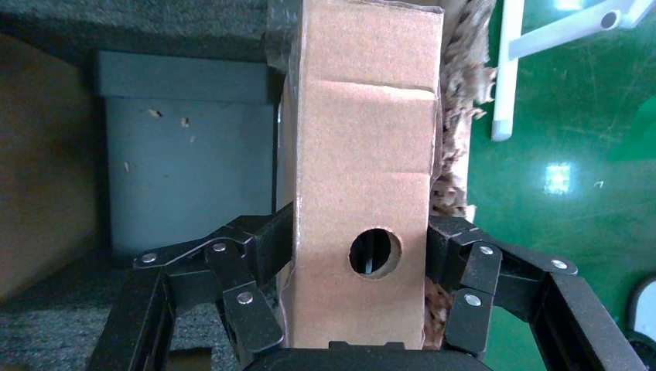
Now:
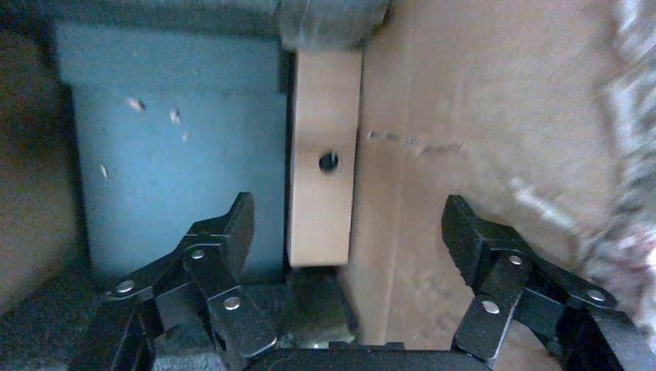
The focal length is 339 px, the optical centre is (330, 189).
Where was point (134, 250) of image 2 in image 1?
[147, 233]
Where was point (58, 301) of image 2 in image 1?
[84, 272]
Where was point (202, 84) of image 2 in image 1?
[207, 97]
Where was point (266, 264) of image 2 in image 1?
hidden
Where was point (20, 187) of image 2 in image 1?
[61, 177]
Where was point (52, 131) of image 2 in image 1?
[87, 134]
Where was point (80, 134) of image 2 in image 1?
[109, 136]
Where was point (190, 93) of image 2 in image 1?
[197, 104]
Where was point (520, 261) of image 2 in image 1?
on the gripper
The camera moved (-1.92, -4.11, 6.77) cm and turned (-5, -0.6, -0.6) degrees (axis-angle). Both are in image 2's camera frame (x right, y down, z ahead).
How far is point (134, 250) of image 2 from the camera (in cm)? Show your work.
Same point in image 1: (147, 233)
Lens distortion: small
Without the rotation = (147, 233) rotated by (5, 0.6, 0.6) degrees = (153, 201)
Disparity in y = 201 - 250 = -49 px
Pixels from centre = 201 - 189 = 12 px
Depth = (focal length * move down - pixels from centre * move ahead) / disparity = (339 * (-4.11) - 12 * 6.77) / (-49) = (-1393.29 - 81.24) / (-49) = -1474.53 / (-49) = 30.1 cm
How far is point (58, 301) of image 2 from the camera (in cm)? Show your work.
Same point in image 1: (84, 272)
Lens distortion: small
Without the rotation = (84, 272) rotated by (5, 0.6, 0.6) degrees = (93, 238)
Disparity in y = 238 - 301 = -63 px
Pixels from centre = 238 - 189 = 49 px
Depth = (focal length * move down - pixels from centre * move ahead) / disparity = (339 * (-4.11) - 49 * 6.77) / (-63) = (-1393.29 - 331.73) / (-63) = -1725.02 / (-63) = 27.4 cm
